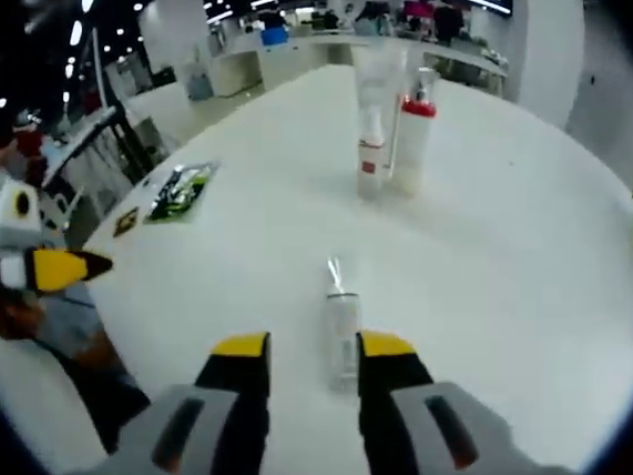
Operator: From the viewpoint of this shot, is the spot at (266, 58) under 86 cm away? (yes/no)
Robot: no
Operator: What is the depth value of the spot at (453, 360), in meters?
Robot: 0.164 m
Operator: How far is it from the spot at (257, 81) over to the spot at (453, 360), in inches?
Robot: 159.6 in
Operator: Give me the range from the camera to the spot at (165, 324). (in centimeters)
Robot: 21.1 cm
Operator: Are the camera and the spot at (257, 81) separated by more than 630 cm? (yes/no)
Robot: no
